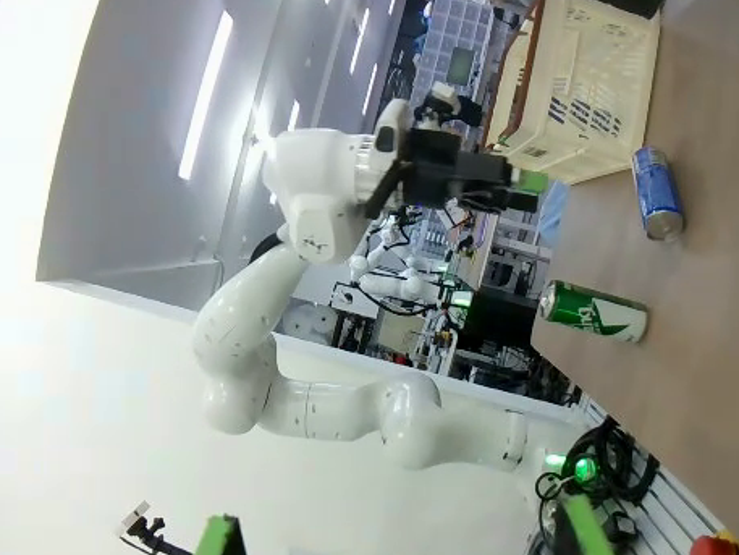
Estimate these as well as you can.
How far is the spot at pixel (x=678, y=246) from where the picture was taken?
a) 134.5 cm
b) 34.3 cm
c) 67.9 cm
c) 67.9 cm
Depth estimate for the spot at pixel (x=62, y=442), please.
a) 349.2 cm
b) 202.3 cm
b) 202.3 cm
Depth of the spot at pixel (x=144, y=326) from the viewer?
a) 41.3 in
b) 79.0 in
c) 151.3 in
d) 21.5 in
b) 79.0 in
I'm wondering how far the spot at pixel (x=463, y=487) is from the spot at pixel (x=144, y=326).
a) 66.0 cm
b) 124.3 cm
b) 124.3 cm
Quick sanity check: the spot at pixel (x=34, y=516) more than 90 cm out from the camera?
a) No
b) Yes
b) Yes
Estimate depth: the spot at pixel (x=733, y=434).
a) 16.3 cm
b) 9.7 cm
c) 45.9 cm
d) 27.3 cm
c) 45.9 cm
